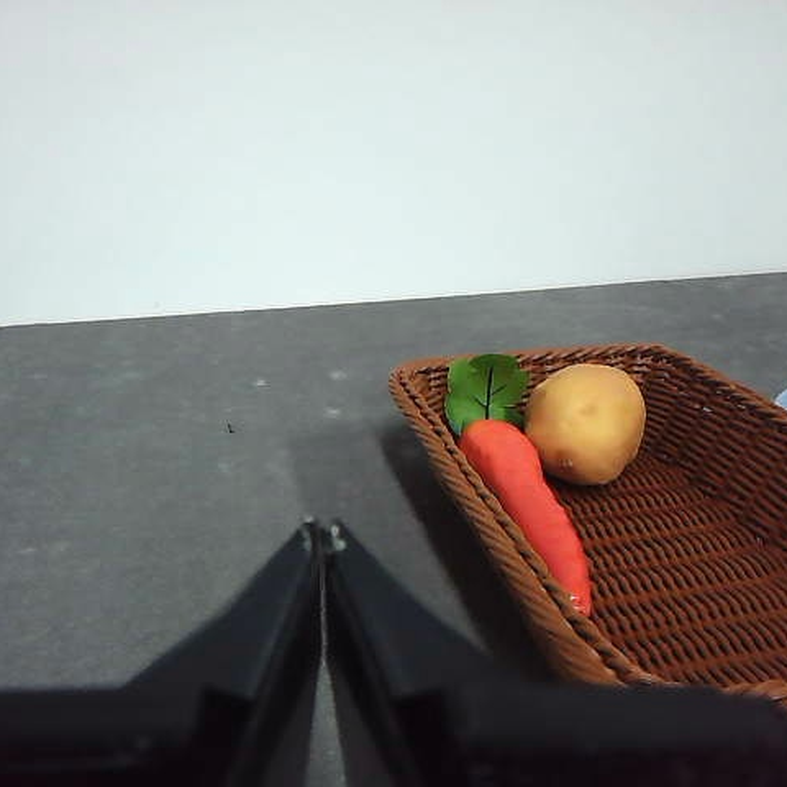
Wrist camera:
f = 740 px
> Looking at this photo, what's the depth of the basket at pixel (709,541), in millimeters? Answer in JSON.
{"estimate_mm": 370}
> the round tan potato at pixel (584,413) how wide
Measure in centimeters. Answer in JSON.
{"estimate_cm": 6.1}
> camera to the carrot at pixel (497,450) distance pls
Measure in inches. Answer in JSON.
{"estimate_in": 15.3}
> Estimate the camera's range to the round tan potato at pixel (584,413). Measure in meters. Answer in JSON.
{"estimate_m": 0.395}
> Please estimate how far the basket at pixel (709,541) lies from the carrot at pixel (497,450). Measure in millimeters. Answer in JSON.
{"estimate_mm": 110}
